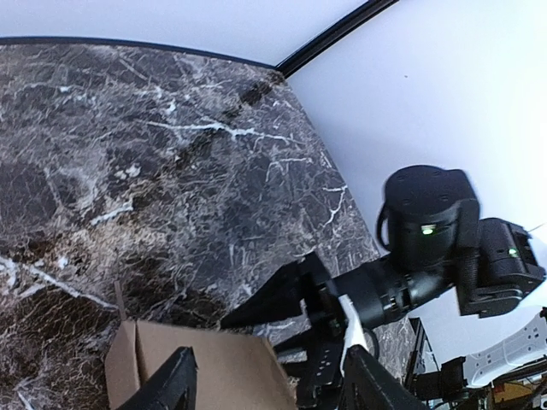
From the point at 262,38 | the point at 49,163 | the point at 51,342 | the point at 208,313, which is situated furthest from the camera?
the point at 262,38

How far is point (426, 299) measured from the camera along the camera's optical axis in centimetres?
21.1

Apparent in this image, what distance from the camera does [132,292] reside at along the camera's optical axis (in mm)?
207

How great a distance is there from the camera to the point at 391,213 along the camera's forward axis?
0.180m

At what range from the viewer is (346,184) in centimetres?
67.2

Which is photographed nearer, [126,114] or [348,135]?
[126,114]

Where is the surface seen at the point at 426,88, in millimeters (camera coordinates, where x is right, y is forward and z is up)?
(345, 530, 253)

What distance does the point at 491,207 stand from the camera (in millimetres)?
512

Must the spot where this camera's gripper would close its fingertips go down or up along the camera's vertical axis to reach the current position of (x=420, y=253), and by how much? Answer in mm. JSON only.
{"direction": "up", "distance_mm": 22}

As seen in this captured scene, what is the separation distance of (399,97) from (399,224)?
19.89 inches

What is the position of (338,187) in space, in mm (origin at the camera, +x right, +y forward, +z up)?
(146, 576, 38)

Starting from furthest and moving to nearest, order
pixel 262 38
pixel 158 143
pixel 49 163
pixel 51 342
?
pixel 262 38, pixel 158 143, pixel 49 163, pixel 51 342

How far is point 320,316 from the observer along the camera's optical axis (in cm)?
20.4

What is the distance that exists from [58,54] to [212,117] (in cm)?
21.0

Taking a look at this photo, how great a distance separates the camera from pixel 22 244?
0.509ft

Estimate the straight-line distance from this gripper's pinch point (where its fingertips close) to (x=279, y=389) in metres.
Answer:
0.131

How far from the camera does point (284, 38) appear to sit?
54.4cm

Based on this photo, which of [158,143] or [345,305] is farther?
[158,143]

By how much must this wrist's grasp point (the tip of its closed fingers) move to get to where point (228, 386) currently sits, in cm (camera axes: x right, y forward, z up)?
(-2.7, 7.3, -6.3)

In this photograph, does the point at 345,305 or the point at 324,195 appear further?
the point at 324,195

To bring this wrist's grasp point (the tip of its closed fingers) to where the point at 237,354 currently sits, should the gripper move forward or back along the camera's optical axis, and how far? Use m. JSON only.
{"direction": "forward", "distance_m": 0.101}

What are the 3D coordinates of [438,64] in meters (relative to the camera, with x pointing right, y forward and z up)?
(0.366, 0.501, 0.302)

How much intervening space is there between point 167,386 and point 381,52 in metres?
0.690

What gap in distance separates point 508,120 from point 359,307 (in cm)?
55.9

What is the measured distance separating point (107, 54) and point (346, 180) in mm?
561

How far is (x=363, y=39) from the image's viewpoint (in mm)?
571

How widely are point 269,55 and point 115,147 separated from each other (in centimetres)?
46.3
